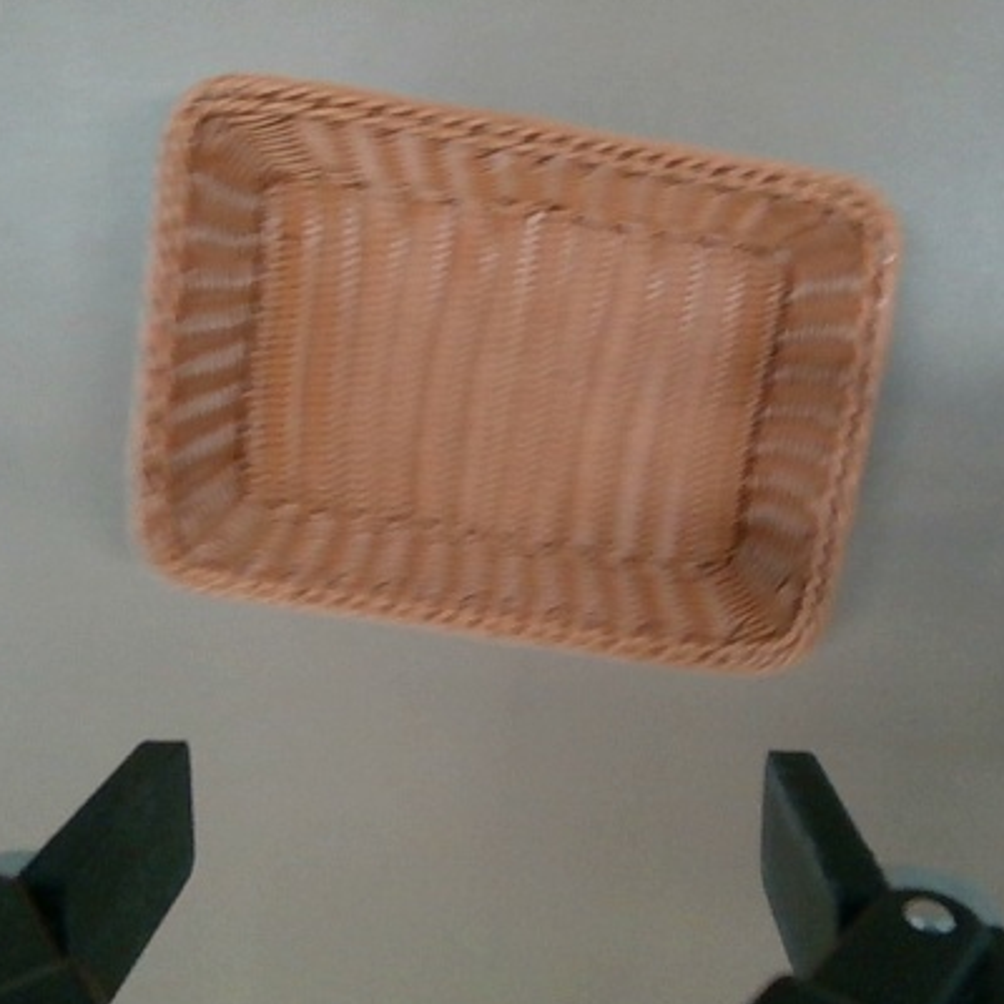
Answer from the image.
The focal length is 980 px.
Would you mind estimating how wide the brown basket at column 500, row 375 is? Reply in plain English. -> Around 0.345 metres, I'd say.
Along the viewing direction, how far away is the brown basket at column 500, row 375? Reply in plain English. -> Its depth is about 0.521 metres.
